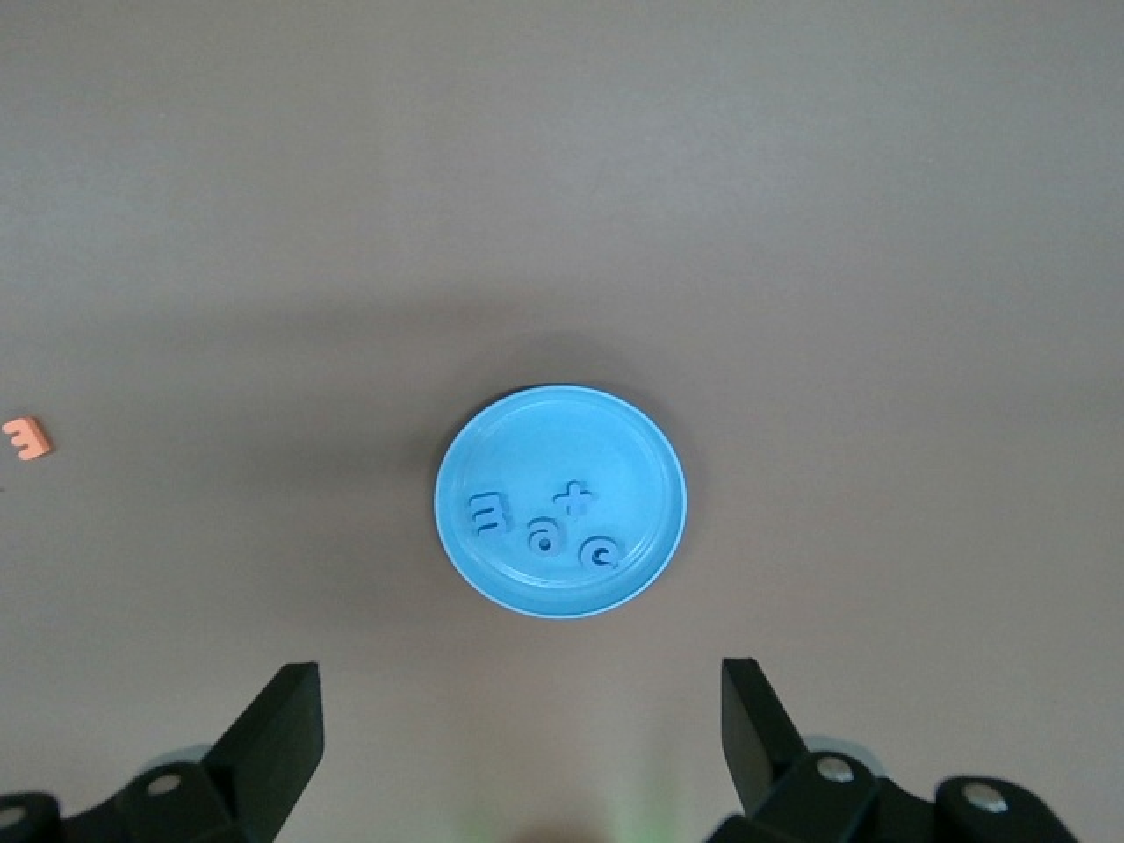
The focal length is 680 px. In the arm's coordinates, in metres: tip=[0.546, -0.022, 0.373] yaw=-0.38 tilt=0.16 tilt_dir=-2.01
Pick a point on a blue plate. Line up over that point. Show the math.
Blue plate: pixel (615, 441)
Going straight down, the gripper lands at: (550, 368)
Error right in the image ≈ 0.050 m
Error up in the image ≈ -0.059 m
Image right, in the arm's axes = (cos(yaw), sin(yaw)) = (cos(-0.38), sin(-0.38)) = (0.929, -0.371)
Image up, in the arm's axes = (-sin(yaw), cos(yaw)) = (0.371, 0.929)
Move = error right × image right + error up × image up = 0.050 × (0.929, -0.371) + (-0.059) × (0.371, 0.929) = (0.025, -0.073) m
New position = tip + move = (0.546, -0.022) + (0.025, -0.073) = (0.571, -0.095) m
Distance to move = √(0.025² + (-0.073)²) = 0.077 m
Lined up before the move (within 0.02 m)? 0.077 ≥ 0.02, so no
